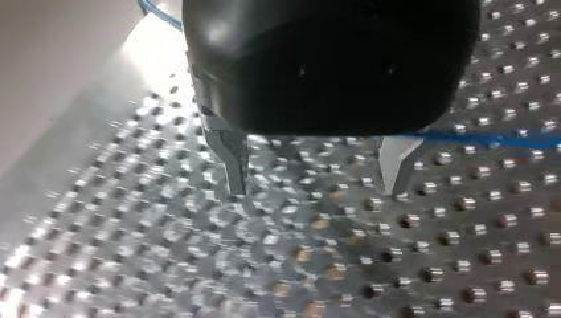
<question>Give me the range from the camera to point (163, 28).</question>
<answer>Roughly 31.8 centimeters</answer>
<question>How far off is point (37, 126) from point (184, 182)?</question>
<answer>Roughly 13.6 centimeters</answer>
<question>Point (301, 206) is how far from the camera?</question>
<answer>Roughly 22.3 centimeters</answer>
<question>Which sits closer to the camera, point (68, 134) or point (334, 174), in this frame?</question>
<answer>Point (334, 174)</answer>
